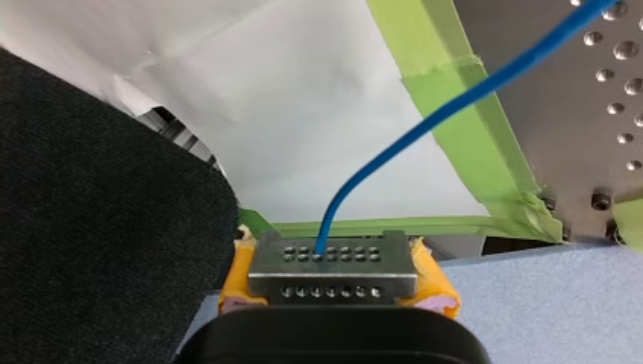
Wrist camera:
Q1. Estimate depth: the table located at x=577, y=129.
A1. about 0.233m

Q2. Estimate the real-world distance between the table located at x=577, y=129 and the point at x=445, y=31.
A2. about 0.085m

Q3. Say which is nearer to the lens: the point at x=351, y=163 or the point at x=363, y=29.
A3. the point at x=363, y=29

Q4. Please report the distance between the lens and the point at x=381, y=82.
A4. about 0.258m

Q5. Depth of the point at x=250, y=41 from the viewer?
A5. about 0.289m

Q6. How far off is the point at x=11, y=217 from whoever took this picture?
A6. about 0.378m

